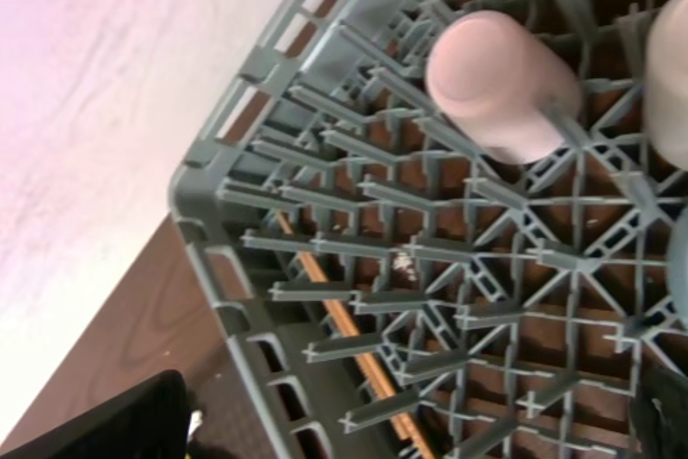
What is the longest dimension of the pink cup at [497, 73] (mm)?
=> 98
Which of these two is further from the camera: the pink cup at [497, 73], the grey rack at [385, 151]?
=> grey rack
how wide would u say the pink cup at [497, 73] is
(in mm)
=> 60
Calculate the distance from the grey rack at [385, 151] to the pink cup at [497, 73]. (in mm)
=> 152
